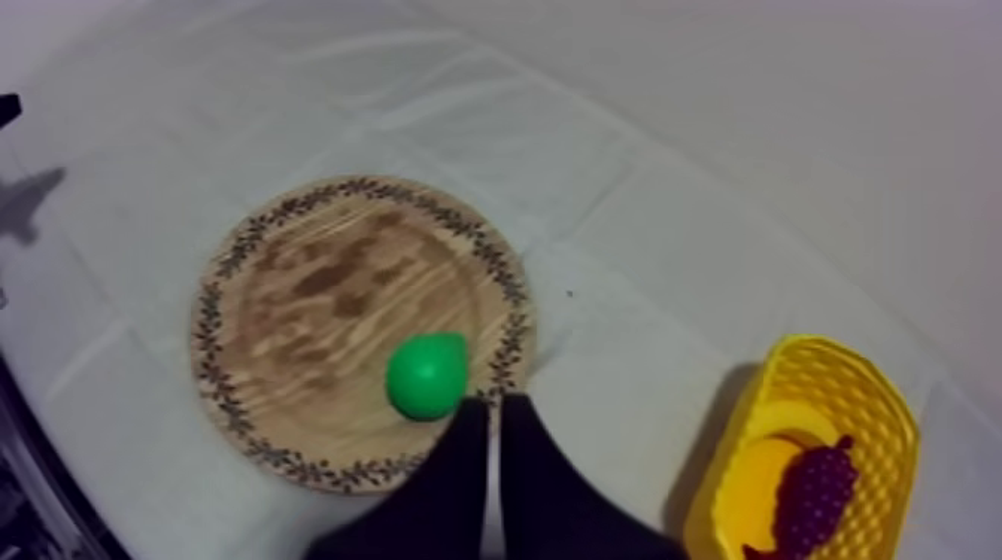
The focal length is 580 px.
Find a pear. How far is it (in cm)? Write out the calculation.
Location: (428, 373)
Edge pixels: (427, 334), (427, 420)
Apparent span = 420 - 334 = 86 px
Actual span ≈ 6.6 cm
Depth = focal length * actual span / apparent span = 580 * 6.6 / 86 = 44.5 cm
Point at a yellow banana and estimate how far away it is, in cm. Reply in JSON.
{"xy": [792, 419], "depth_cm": 45.5}
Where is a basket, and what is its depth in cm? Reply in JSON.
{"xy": [714, 499], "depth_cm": 35.7}
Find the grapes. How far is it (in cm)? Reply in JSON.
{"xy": [813, 493], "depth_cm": 42.2}
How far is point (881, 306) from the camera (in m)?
0.588
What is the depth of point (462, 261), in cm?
51.9
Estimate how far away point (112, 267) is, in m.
0.462
